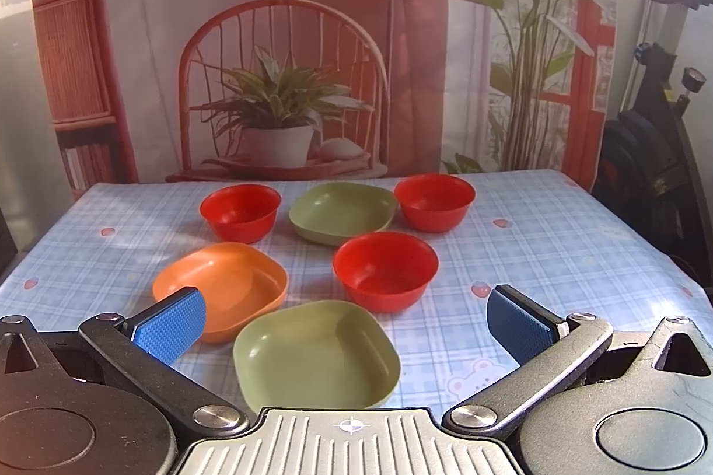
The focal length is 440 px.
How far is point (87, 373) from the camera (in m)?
0.075
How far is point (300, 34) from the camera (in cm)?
77.3
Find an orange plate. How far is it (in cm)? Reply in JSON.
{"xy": [222, 281], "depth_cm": 53.0}
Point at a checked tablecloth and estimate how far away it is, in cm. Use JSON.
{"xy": [541, 245], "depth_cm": 57.8}
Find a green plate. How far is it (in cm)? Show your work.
Location: (342, 212)
Edge pixels: (296, 228), (391, 191)
Size in the image = sqrt((391 - 296)^2 + (228 - 191)^2) = 102 px
Real size: about 15.7 cm
Depth = focal length * real size / size in the image = 440 * 15.7 / 102 = 67.7 cm
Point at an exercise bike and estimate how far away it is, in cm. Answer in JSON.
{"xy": [670, 105], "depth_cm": 74.9}
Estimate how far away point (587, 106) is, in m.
0.847
